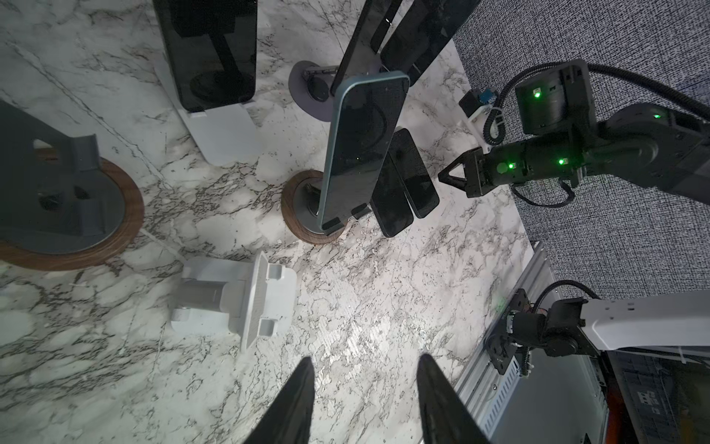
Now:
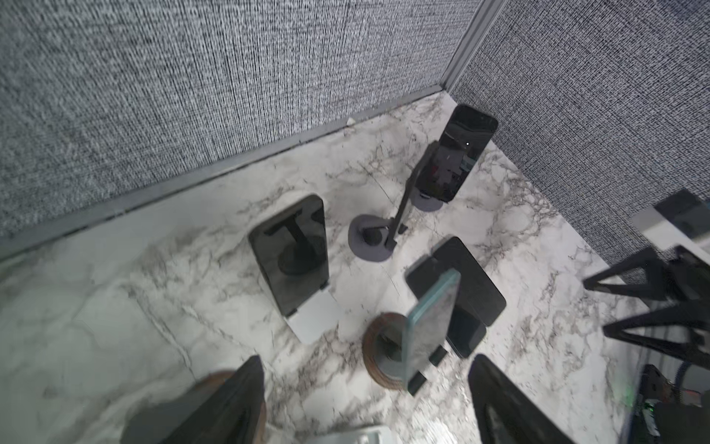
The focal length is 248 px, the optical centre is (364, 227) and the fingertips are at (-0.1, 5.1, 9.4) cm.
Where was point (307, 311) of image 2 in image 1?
[216, 117]
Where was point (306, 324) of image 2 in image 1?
[213, 136]
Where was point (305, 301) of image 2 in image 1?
[216, 107]
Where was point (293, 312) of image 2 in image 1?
[197, 110]
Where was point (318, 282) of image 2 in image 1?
[238, 95]
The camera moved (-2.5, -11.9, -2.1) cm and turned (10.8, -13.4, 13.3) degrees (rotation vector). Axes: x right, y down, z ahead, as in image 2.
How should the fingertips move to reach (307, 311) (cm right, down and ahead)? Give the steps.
In image 1: (216, 117)
Lens distortion: small, but non-square pixels can throw off triangulation
Estimated depth ≈ 33.7 cm
Right of the camera ≈ -7.8 cm
Down from the camera ≈ 10.6 cm
Offset = (right, down, depth) − fingertips = (-7.8, 10.6, 33.7) − (-0.1, 5.1, 9.4) = (-7.7, 5.5, 24.3) cm
Between the fingers? no
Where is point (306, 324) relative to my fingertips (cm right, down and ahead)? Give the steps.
In image 1: (213, 136)
Lens distortion: small, but non-square pixels can throw off triangulation
Estimated depth ≈ 33.0 cm
Right of the camera ≈ -7.8 cm
Down from the camera ≈ 12.0 cm
Offset = (right, down, depth) − fingertips = (-7.8, 12.0, 33.0) − (-0.1, 5.1, 9.4) = (-7.7, 6.9, 23.6) cm
Between the fingers? no
